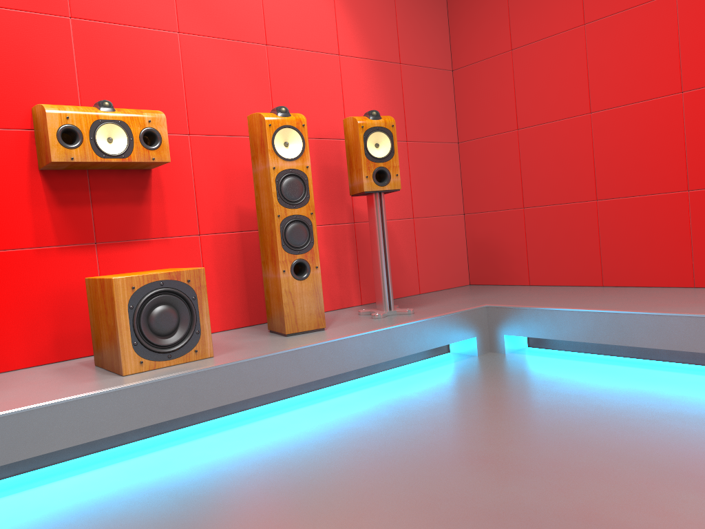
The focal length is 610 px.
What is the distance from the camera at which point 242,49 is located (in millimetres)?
3227

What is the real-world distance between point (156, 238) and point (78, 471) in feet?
4.03

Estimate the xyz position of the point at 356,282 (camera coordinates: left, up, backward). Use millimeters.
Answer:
(-23, -106, -3682)

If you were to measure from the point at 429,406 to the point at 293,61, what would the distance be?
6.86ft

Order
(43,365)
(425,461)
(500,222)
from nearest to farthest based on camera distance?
(425,461), (43,365), (500,222)

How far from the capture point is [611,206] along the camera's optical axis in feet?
11.3

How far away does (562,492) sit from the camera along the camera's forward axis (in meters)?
1.52

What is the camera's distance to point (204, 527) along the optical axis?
151 centimetres

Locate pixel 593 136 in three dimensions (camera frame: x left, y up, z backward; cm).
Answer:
(-138, 73, -349)

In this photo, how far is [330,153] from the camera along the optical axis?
3.57m

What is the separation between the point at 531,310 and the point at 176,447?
1771mm

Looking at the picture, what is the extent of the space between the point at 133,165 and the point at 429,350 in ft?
5.67

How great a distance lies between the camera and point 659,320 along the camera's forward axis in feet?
8.25

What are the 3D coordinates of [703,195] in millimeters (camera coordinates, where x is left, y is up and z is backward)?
(-1769, 348, -3072)

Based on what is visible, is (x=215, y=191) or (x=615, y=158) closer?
(x=215, y=191)

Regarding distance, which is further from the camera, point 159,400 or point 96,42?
point 96,42

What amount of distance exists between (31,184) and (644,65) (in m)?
3.06

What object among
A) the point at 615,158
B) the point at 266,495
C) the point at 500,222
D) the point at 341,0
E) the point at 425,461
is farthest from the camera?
the point at 500,222

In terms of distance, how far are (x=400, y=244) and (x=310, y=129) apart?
94 cm

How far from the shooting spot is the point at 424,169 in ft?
13.3

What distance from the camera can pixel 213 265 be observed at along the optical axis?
3.10 metres

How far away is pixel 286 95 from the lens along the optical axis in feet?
11.1

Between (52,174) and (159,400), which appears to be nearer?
(159,400)
